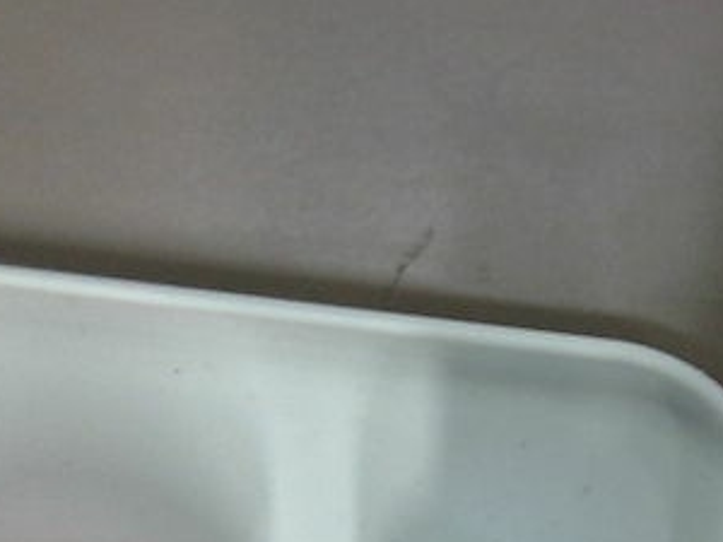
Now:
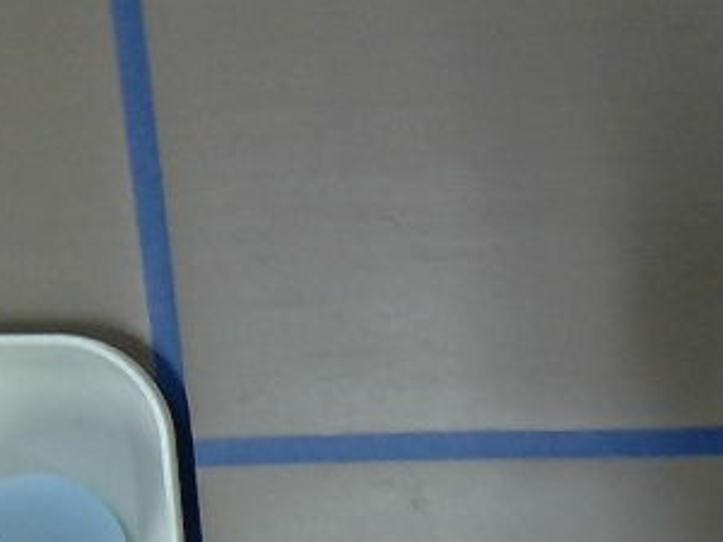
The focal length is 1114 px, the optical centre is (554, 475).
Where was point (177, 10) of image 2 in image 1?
out of view
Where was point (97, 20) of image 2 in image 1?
out of view
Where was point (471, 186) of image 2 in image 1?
out of view
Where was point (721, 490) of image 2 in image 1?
out of view
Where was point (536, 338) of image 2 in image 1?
out of view
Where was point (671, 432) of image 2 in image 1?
out of view
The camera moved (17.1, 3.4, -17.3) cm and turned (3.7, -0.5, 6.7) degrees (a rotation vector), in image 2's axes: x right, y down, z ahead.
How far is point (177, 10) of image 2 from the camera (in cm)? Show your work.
Match in image 1: out of view, so can't triangulate
Depth by eye ≈ 35.1 cm
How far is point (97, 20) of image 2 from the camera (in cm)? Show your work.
Match in image 1: out of view, so can't triangulate
Depth by eye ≈ 35.3 cm
